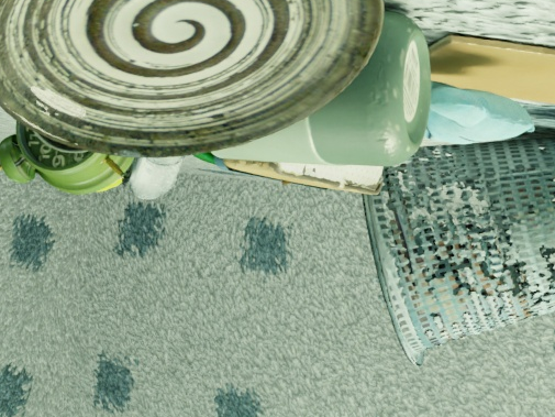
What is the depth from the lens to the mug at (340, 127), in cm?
54.7
